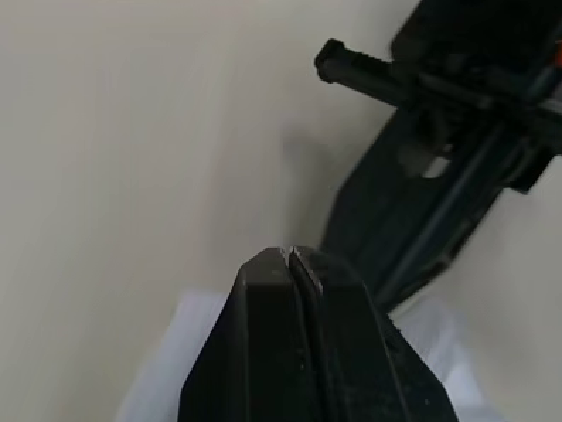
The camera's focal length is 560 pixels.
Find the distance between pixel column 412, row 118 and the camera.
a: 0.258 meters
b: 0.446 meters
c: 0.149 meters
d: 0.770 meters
c
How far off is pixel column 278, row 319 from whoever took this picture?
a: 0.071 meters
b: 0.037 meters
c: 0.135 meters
a
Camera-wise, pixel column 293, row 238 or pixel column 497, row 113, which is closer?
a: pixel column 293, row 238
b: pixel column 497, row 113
b
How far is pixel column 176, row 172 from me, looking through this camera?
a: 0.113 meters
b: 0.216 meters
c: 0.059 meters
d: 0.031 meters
b
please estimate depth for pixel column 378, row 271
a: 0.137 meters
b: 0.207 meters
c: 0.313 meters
a
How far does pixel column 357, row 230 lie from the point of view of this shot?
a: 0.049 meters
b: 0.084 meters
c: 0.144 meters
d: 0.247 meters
c
